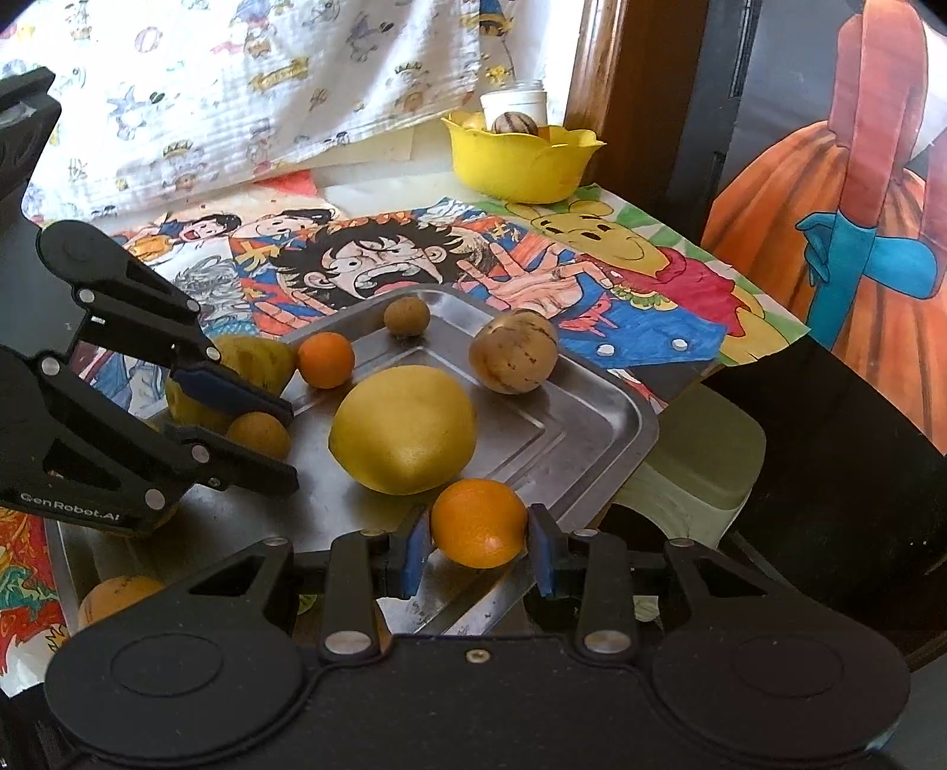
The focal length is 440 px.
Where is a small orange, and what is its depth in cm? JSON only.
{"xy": [478, 522], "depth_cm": 13.4}
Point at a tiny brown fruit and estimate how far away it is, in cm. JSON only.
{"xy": [406, 316], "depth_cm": 27.4}
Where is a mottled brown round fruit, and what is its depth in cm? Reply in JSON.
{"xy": [514, 350], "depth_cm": 22.4}
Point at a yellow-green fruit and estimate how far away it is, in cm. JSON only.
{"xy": [255, 361], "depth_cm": 19.4}
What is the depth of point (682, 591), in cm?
6.7
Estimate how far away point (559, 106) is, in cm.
56.4
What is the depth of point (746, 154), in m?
0.541
